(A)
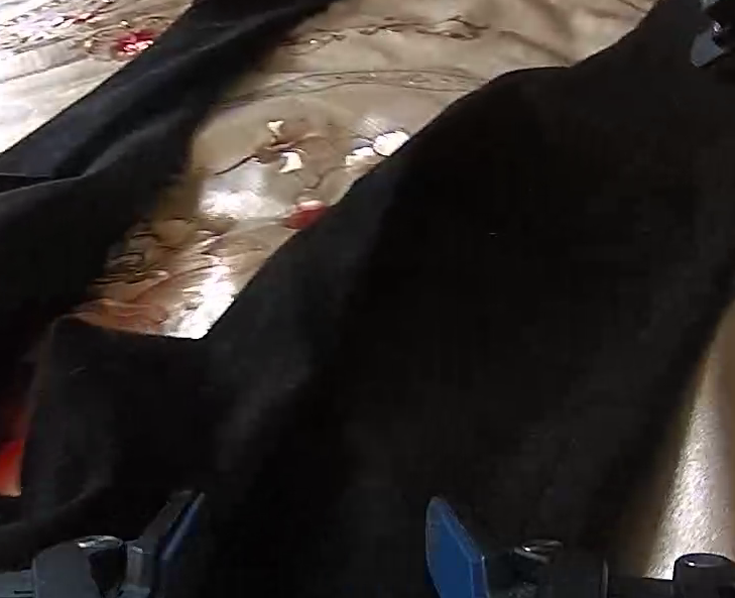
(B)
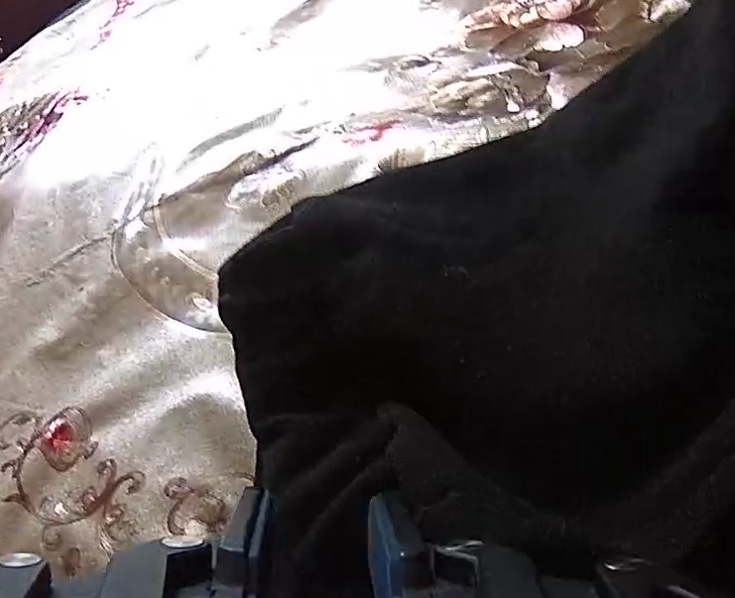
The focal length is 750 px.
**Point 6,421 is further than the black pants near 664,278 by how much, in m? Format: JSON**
{"answer_m": 0.148}

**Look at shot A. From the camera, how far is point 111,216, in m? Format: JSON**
{"answer_m": 0.310}

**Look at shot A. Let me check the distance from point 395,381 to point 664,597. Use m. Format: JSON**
{"answer_m": 0.121}

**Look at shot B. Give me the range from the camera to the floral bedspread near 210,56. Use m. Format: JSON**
{"answer_m": 0.606}

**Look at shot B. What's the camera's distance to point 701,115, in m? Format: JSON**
{"answer_m": 0.211}

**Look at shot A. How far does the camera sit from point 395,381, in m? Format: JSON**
{"answer_m": 0.203}

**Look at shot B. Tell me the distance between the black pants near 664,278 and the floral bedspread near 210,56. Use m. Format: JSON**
{"answer_m": 0.507}

